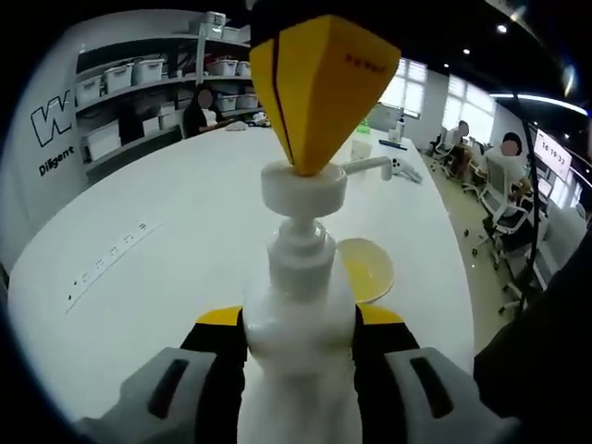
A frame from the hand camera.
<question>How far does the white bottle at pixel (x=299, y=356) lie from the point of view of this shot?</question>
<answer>I'd estimate 0.082 meters.</answer>
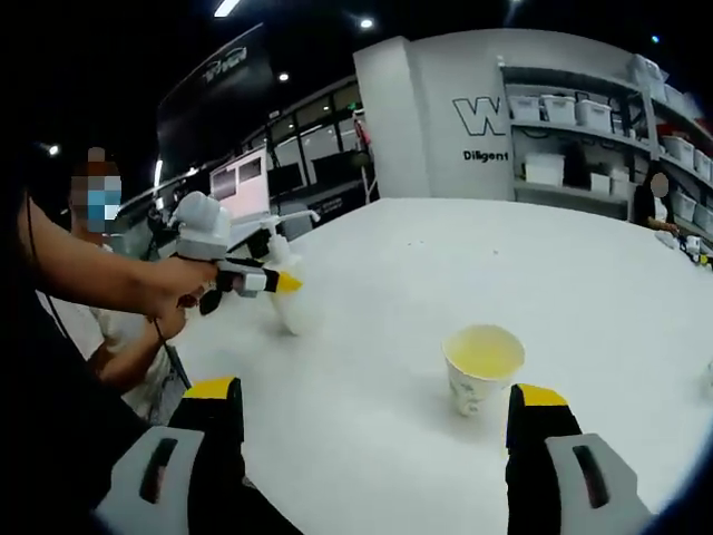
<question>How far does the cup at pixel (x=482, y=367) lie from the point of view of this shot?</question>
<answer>I'd estimate 0.202 meters.</answer>
